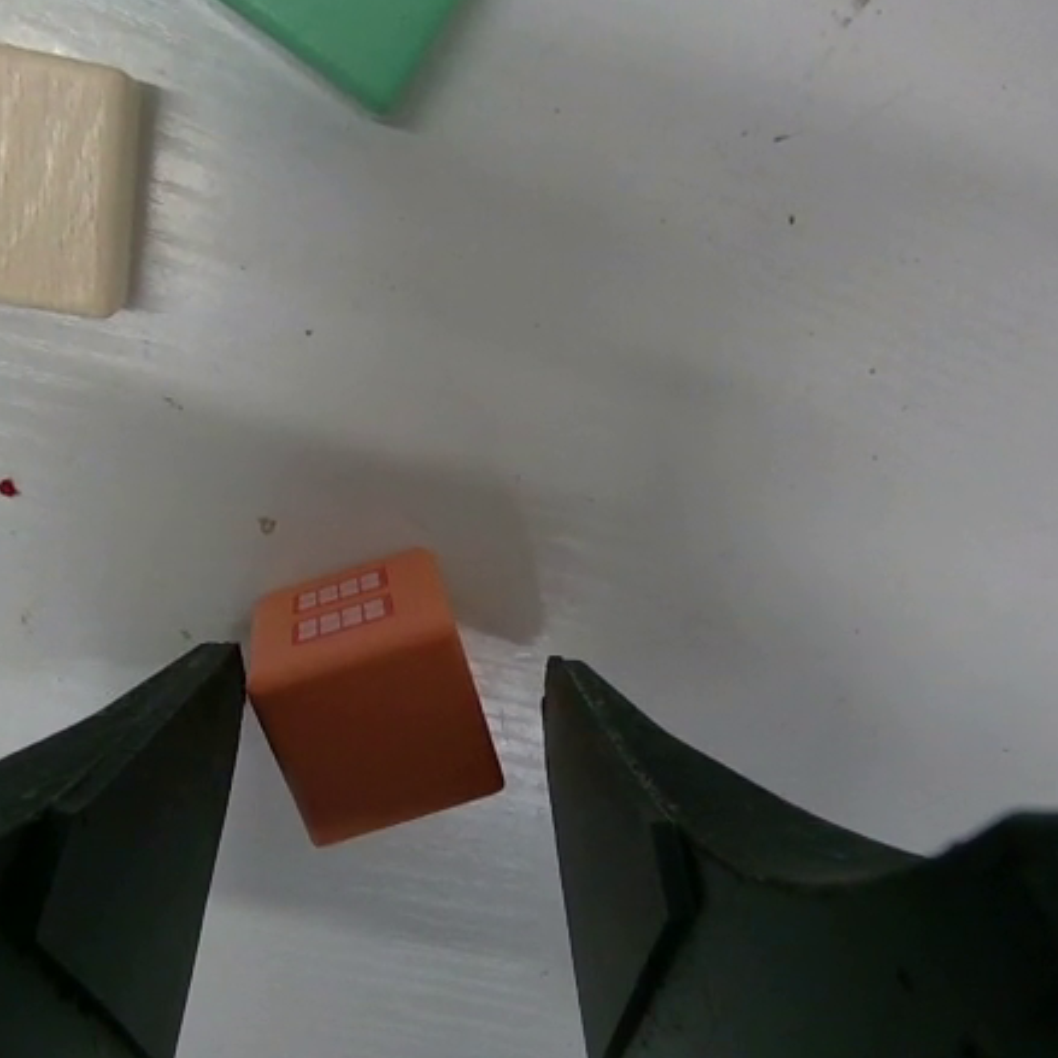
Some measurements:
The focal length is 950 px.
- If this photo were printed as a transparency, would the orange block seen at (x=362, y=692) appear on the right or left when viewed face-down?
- Right
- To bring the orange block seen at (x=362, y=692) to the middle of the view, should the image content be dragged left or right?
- Right
